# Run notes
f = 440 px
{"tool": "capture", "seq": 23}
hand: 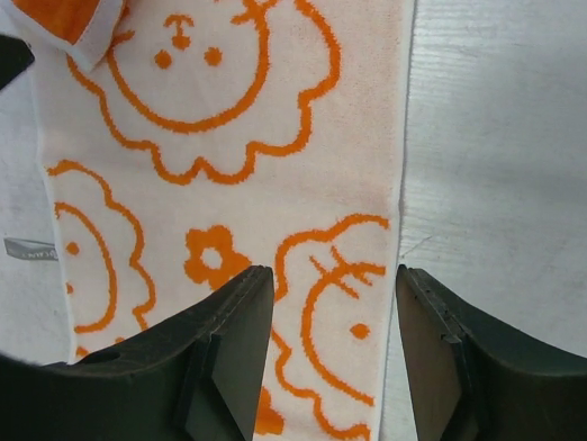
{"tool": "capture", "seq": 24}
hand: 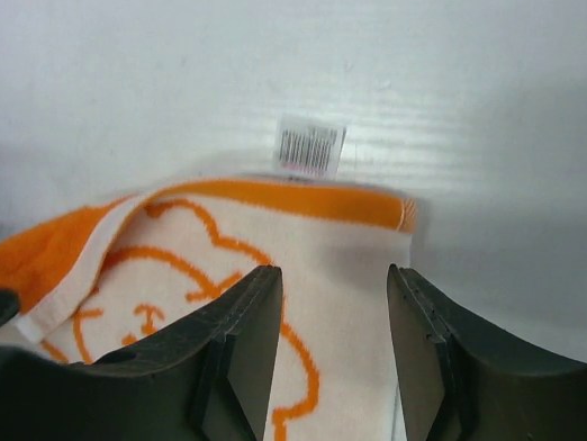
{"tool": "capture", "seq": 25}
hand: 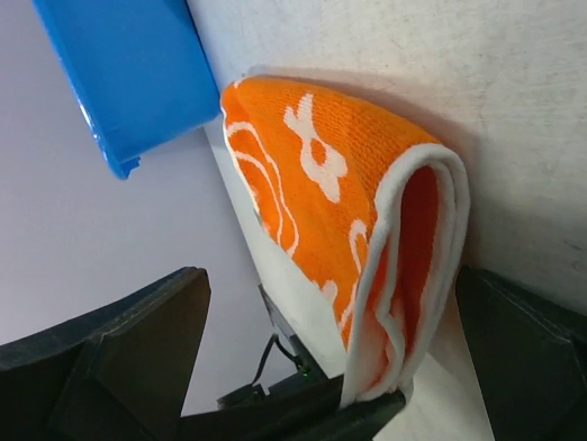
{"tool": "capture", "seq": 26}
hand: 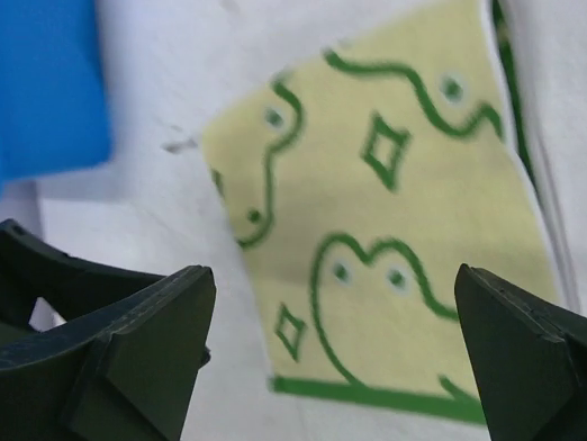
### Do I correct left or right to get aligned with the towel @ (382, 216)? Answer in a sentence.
That's right.

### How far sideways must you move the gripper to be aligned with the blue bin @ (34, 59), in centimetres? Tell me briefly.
28.7 centimeters to the left, roughly.

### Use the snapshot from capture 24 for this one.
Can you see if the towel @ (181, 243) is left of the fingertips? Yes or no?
Yes.

